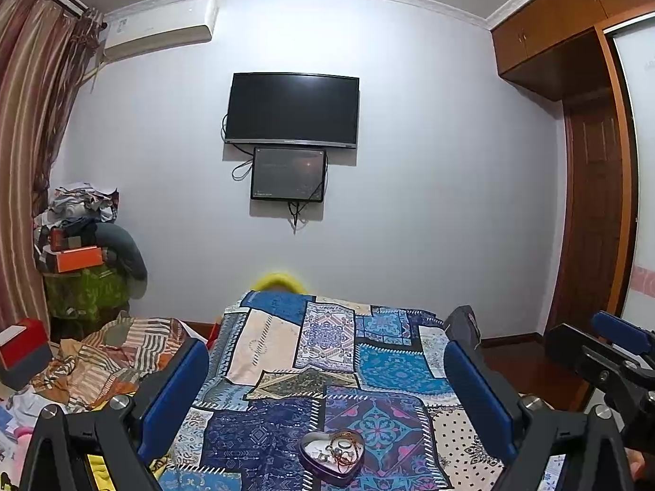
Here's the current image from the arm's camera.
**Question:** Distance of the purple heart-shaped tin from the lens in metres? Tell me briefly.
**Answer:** About 0.36 meters.

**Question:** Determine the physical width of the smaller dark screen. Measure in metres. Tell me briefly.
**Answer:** Approximately 0.41 meters.

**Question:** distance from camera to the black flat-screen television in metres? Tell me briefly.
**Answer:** Maybe 1.44 meters.

